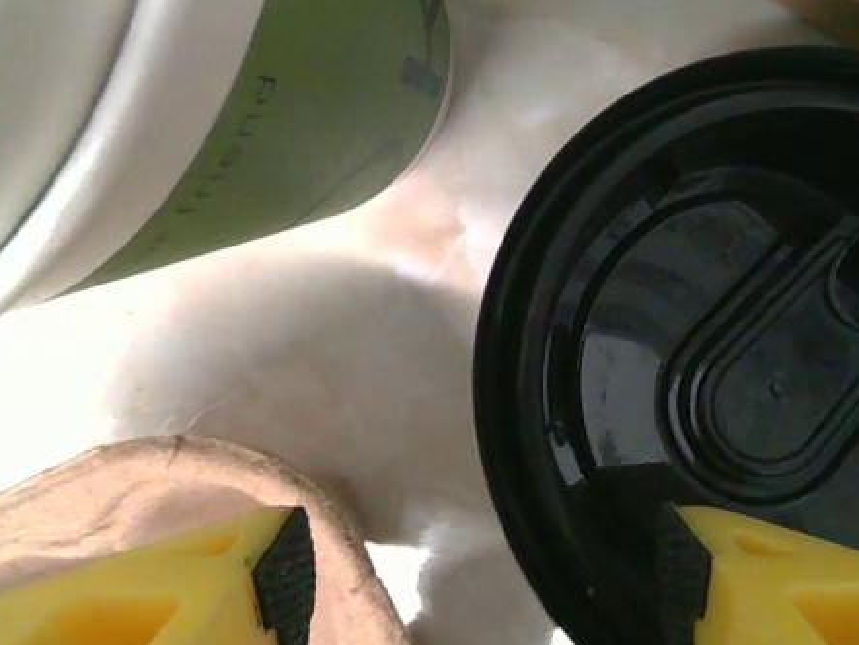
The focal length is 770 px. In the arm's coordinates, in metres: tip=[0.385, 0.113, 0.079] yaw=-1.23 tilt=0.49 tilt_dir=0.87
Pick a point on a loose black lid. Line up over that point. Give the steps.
Loose black lid: at (774, 367)
Going straight down, the gripper lands at: (525, 486)
Error right in the picture ≈ 0.038 m
Error up in the picture ≈ 0.015 m
Picture right, in the arm's axes = (cos(yaw), sin(yaw)) = (cos(-1.23), sin(-1.23)) = (0.334, -0.942)
Picture up, in the arm's axes = (-sin(yaw), cos(yaw)) = (0.942, 0.334)
Move = error right × picture right + error up × picture up = 0.038 × (0.334, -0.942) + 0.015 × (0.942, 0.334) = (0.027, -0.031) m
Goal = tip + move = (0.385, 0.113) + (0.027, -0.031) = (0.412, 0.082) m
Distance to move = √(0.027² + (-0.031)²) = 0.041 m
Lined up before the move (within 0.02 m)? 0.041 ≥ 0.02, so no
